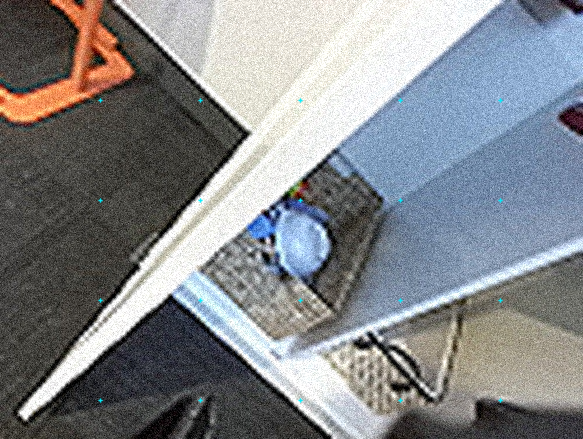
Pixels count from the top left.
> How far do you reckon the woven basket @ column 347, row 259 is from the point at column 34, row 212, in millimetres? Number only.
689
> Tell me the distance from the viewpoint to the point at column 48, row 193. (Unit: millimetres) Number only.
870
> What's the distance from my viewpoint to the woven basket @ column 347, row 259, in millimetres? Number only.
992
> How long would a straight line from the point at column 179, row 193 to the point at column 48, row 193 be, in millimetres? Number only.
316
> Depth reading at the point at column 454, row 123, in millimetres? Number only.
952
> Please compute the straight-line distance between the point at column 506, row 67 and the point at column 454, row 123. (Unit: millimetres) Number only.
145
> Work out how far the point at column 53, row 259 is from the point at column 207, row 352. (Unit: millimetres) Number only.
385
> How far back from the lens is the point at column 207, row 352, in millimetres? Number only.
933
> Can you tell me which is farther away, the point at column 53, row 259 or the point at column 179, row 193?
point at column 179, row 193
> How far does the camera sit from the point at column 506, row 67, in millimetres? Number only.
852
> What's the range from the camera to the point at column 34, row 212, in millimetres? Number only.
834
